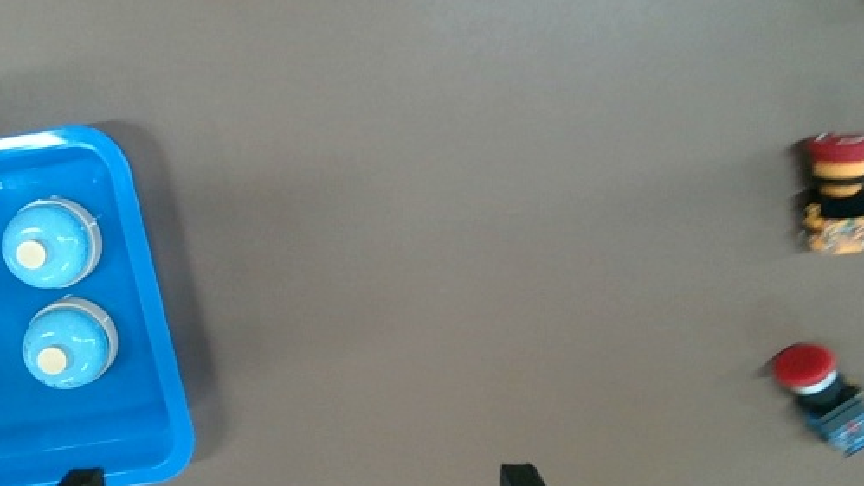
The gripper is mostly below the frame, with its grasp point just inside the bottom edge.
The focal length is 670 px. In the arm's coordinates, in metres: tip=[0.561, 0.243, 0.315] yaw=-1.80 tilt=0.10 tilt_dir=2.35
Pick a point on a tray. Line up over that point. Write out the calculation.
Tray: at (156, 338)
Going straight down, the gripper lands at: (350, 229)
Error right in the picture ≈ -0.133 m
Error up in the picture ≈ -0.071 m
Picture right, in the arm's axes = (cos(yaw), sin(yaw)) = (cos(-1.80), sin(-1.80)) = (-0.227, -0.974)
Picture up, in the arm's axes = (-sin(yaw), cos(yaw)) = (0.974, -0.227)
Move = error right × picture right + error up × picture up = -0.133 × (-0.227, -0.974) + (-0.071) × (0.974, -0.227) = (-0.039, 0.146) m
Goal = tip + move = (0.561, 0.243) + (-0.039, 0.146) = (0.522, 0.389) m
Length of the move = √((-0.039)² + 0.146²) = 0.151 m
Lined up before the move (within 0.02 m)? 0.151 ≥ 0.02, so no
